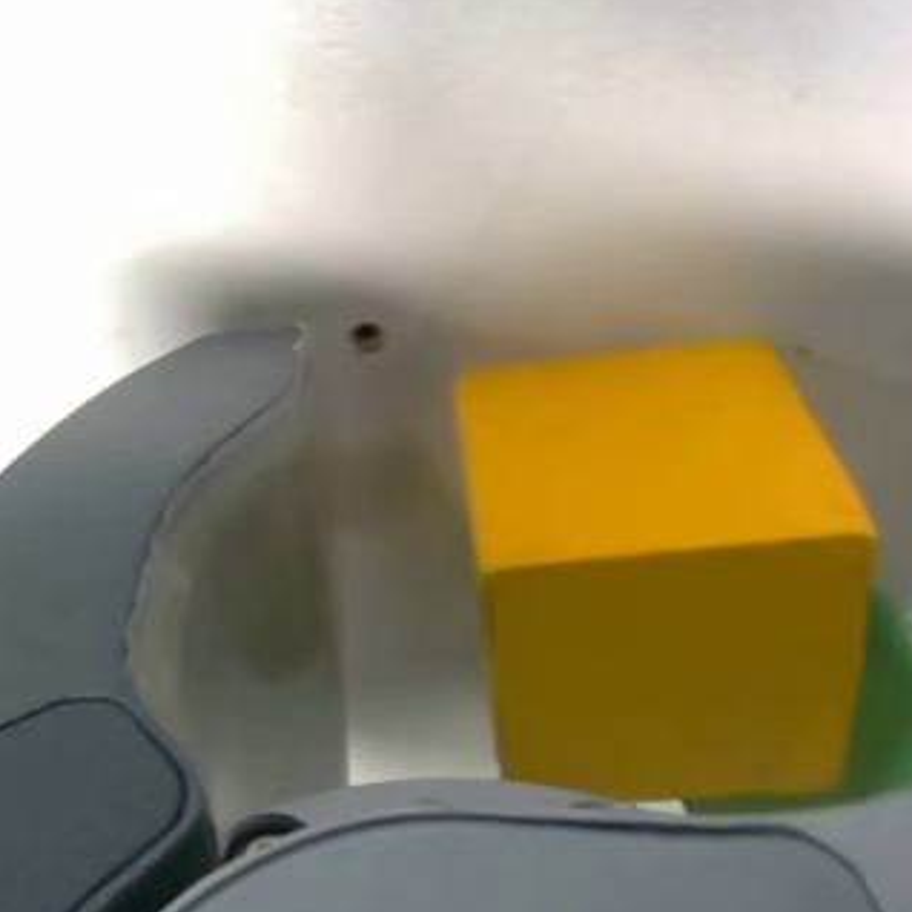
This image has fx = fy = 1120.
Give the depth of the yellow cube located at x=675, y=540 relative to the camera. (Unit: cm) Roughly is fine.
11
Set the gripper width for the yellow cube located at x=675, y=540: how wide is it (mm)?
38
